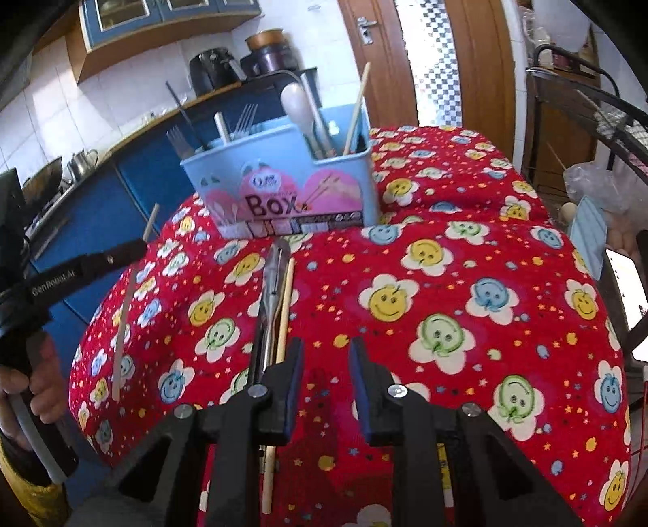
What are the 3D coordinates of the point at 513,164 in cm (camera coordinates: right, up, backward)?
(106.3, 65.9, -98.1)

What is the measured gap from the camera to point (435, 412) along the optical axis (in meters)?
0.07

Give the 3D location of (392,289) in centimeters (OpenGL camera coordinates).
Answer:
(4.6, -0.5, -16.6)

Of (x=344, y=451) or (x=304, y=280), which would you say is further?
(x=304, y=280)

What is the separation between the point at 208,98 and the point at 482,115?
1299 millimetres

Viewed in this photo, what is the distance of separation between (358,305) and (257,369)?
0.260ft

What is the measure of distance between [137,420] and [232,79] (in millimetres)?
1332

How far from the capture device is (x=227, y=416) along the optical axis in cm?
6.3

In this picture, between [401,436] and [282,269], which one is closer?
[401,436]

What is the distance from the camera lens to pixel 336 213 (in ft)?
0.73

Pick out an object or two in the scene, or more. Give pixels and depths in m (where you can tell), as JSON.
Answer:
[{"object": "phone", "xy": [626, 284]}, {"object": "metal utensil", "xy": [272, 292], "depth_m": 0.184}, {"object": "wooden chopstick", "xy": [286, 308], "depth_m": 0.177}, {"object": "box", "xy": [284, 191], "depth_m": 0.210}]

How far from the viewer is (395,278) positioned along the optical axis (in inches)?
6.77

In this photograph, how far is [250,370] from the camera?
149mm

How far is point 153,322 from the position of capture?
21.0cm

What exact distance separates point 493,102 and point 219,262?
1.44 metres

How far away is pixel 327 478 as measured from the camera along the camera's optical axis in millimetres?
97

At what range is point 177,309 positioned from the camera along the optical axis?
215 mm
